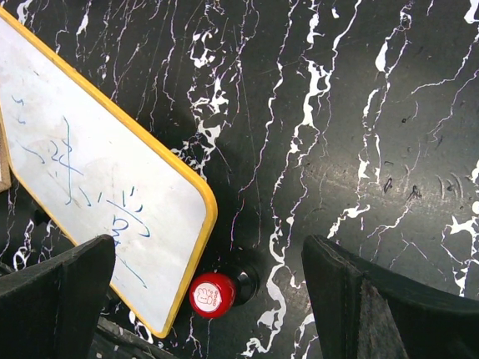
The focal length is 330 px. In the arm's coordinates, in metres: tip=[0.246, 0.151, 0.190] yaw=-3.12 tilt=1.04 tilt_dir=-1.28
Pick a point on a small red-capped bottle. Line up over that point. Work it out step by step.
Small red-capped bottle: pixel (218, 291)
Where the gripper would land: (290, 237)
Offset right in the picture ~ -0.042 m
Offset up in the picture ~ -0.042 m
Picture right, in the arm's axes = (cos(yaw), sin(yaw)) = (cos(-3.12), sin(-3.12)) = (-1.000, -0.022)
Picture up, in the arm's axes = (-sin(yaw), cos(yaw)) = (0.022, -1.000)
Move = offset right * picture right + offset up * picture up = -0.042 * (-1.000, -0.022) + (-0.042) * (0.022, -1.000) = (0.041, 0.043) m
New position = tip + move = (0.246, 0.151) + (0.041, 0.043) = (0.287, 0.194) m
Length of the move = sqrt(0.041**2 + 0.043**2) = 0.059 m
Lined up to begin with (within 0.02 m)? 0.059 >= 0.02, so no
